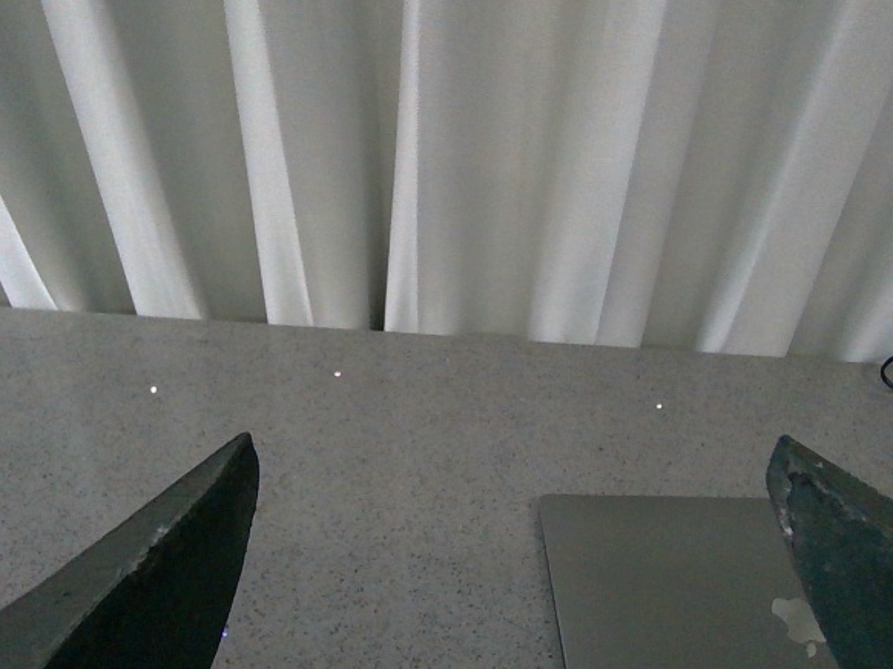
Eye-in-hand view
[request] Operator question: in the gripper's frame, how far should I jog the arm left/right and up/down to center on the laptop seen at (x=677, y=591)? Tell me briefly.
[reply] Move 14.2 cm right and 28.3 cm down.
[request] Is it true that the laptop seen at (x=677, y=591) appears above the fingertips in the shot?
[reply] No.
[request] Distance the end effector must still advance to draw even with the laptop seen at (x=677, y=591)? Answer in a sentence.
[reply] Measured along the approach axis, the fingertips are short of the laptop seen at (x=677, y=591) by 18.4 cm.
